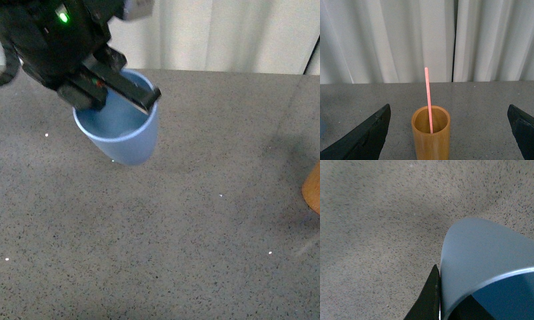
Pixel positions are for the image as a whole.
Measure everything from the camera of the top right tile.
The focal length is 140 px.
What's the distance between the gripper's fingertips and the holder near [429, 142], in inches? A rough figure will do.
8
In gripper-forward terms, how far away is the chopstick near [428, 99] from the tips, in inches? A rough figure will do.
7
Is the chopstick near [428, 99] sitting left or right of the fingertips?
left
